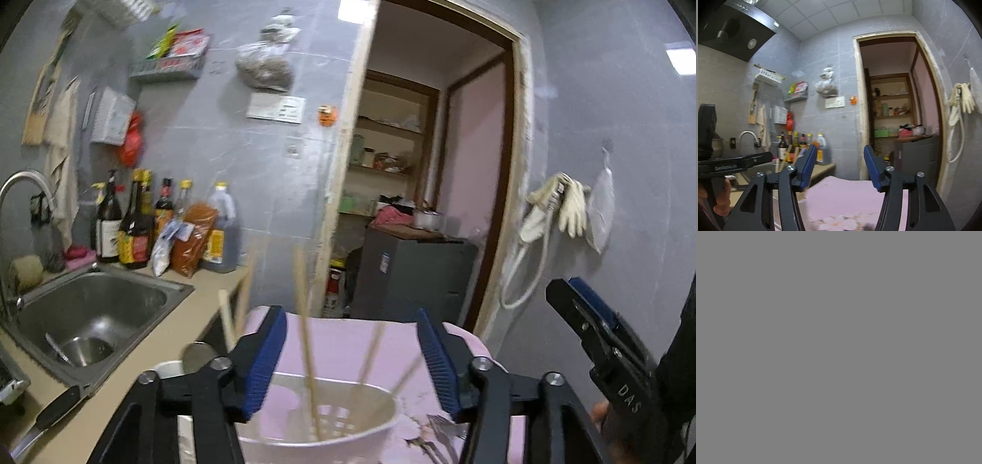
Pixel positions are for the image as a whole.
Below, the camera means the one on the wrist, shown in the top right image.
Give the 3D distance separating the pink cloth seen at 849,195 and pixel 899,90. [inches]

Close to 84.8 in.

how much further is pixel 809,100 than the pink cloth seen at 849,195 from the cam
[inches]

26.6 in behind.

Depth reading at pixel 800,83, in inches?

Roughly 41.2 in from the viewpoint.

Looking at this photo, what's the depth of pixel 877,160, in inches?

I'd estimate 3.9 in.

